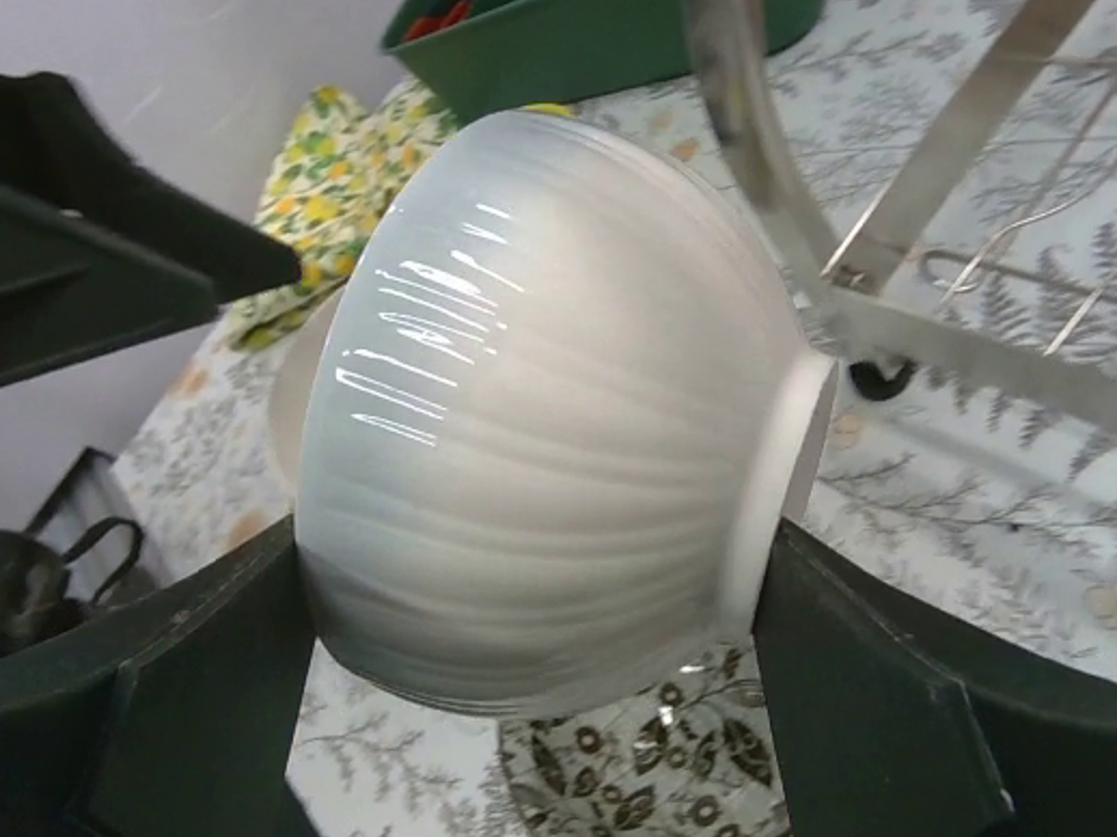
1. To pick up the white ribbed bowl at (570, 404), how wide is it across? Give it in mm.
73 millimetres
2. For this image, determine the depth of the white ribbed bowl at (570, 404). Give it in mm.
117 millimetres
